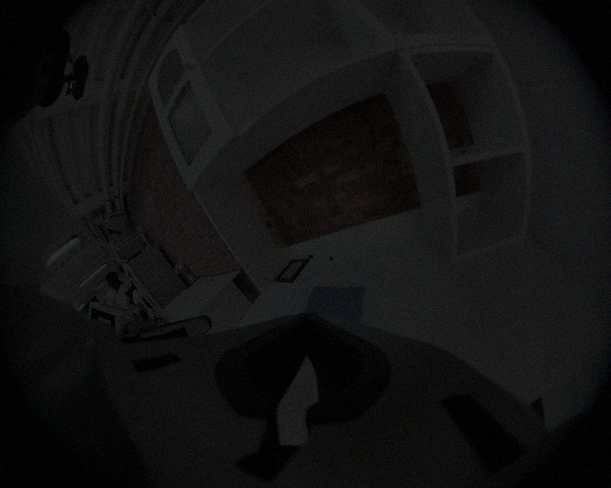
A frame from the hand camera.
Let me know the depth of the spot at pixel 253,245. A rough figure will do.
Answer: Maybe 0.65 m.
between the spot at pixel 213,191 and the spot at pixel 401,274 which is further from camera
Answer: The spot at pixel 213,191 lies farther out.
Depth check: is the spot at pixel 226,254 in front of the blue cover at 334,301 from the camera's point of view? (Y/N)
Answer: N
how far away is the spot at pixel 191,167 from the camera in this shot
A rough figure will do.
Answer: Depth: 0.38 m.
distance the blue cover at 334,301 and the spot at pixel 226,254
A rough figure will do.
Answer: Roughly 1.07 m.
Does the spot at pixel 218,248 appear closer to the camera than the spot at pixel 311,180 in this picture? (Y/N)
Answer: N
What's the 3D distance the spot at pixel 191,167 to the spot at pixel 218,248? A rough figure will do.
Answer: Estimated: 0.89 m.
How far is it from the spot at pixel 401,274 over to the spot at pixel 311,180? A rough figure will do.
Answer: ~0.52 m
